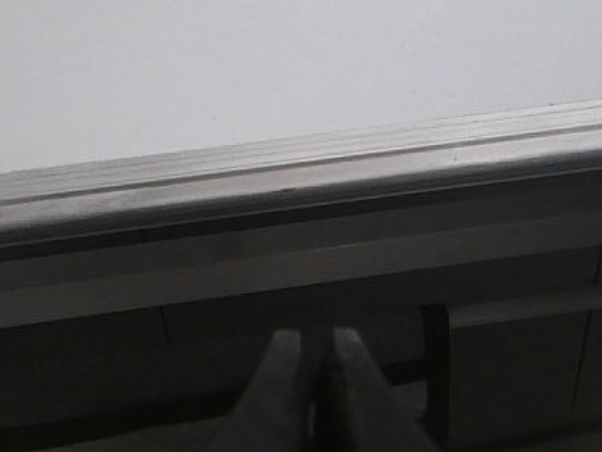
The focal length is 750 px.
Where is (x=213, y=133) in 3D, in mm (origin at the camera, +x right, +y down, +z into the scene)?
(-29, -30, 243)

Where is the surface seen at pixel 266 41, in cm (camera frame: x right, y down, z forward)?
(-1.1, -6.1, 24.7)

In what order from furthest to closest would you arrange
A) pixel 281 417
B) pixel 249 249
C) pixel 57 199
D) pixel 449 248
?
1. pixel 449 248
2. pixel 249 249
3. pixel 57 199
4. pixel 281 417

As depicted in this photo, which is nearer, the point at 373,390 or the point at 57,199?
the point at 373,390

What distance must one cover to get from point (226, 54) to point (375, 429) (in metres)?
0.182

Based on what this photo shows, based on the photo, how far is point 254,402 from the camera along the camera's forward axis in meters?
0.091

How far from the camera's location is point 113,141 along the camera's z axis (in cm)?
24.2

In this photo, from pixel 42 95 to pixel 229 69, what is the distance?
0.061 m

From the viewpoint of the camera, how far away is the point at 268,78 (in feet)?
0.805

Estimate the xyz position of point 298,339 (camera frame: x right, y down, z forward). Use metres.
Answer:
(0.000, 0.016, 0.110)

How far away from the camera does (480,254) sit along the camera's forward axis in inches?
11.90

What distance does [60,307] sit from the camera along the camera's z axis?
27.7 cm

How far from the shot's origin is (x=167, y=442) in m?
0.374

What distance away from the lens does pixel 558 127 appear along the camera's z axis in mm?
244

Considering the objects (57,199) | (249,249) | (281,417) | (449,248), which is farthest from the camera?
(449,248)

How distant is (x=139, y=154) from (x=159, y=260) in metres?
0.039

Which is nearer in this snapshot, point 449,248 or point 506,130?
point 506,130

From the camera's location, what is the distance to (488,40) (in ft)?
0.814

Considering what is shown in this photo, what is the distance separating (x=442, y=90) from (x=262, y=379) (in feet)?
0.561

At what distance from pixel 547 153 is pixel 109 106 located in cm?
14.3

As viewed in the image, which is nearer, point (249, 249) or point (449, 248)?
point (249, 249)

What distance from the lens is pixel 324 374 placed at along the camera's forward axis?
100 mm

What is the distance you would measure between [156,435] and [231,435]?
30.3cm
